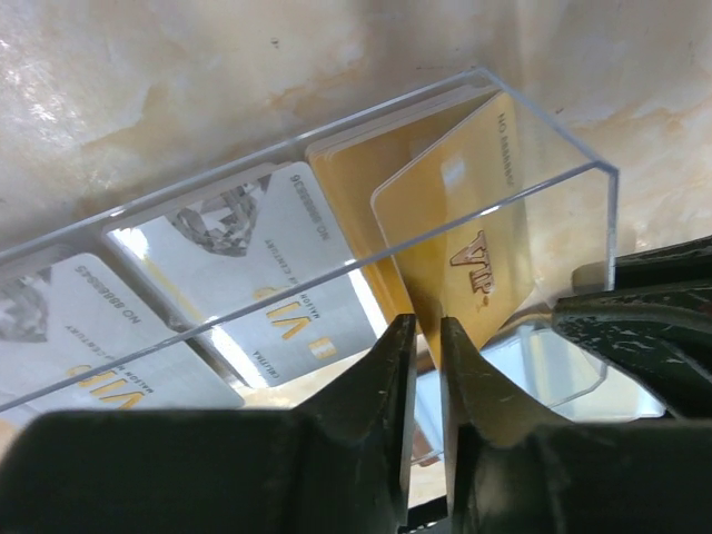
How far away is the gold card located at (464, 269) from the hand's fingertips? Round it. 0.02 meters
